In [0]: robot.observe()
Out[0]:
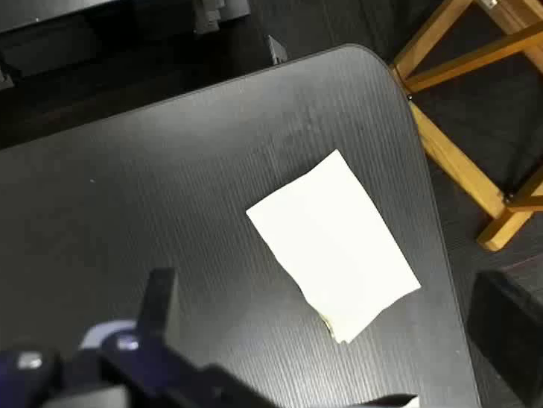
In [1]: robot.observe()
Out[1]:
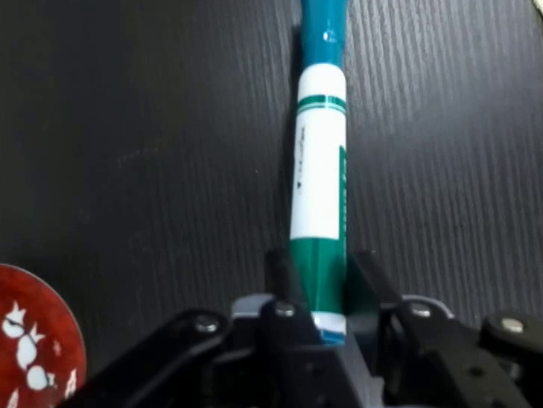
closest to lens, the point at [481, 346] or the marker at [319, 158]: The point at [481, 346]
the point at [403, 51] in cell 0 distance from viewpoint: 1452 mm
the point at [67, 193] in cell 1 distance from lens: 235 mm
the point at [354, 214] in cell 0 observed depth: 544 mm
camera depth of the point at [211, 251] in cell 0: 516 mm
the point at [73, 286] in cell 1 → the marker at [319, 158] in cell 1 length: 126 mm
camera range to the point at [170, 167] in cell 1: 235 mm
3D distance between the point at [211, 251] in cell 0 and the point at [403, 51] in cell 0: 1104 mm
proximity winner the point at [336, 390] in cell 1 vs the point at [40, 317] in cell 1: The point at [336, 390] in cell 1
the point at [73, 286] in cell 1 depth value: 237 mm
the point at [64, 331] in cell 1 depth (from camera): 227 mm
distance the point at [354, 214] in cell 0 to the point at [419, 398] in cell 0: 218 mm
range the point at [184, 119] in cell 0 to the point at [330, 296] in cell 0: 224 mm
